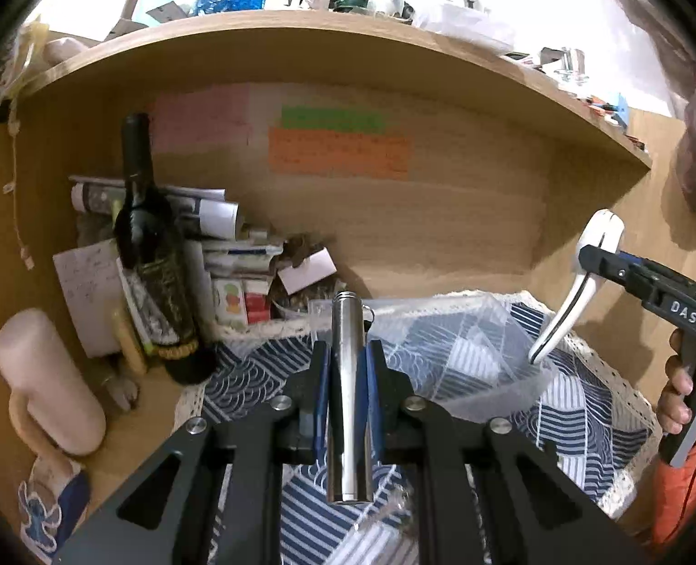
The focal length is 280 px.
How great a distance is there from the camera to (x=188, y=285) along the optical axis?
260 millimetres

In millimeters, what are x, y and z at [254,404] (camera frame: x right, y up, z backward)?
(-100, -131, -267)

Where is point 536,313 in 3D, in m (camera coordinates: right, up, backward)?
(0.346, -0.057, -0.429)

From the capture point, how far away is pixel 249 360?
1.024ft

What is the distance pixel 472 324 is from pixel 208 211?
392 mm

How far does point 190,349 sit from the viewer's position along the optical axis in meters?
0.26

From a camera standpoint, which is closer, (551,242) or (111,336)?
(111,336)

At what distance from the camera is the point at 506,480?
46 millimetres

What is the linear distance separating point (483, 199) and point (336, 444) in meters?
0.46

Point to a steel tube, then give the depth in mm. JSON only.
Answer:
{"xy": [347, 394], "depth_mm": 105}

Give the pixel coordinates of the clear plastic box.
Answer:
(476, 350)

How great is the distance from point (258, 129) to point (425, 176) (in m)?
0.26

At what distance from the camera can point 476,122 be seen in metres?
0.36

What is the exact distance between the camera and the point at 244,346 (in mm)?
328

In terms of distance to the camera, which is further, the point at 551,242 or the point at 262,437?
the point at 551,242

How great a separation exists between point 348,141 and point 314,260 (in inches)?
6.82

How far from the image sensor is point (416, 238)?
1.473ft

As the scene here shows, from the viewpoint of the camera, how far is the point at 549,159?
397 mm

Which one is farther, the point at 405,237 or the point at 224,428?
the point at 405,237
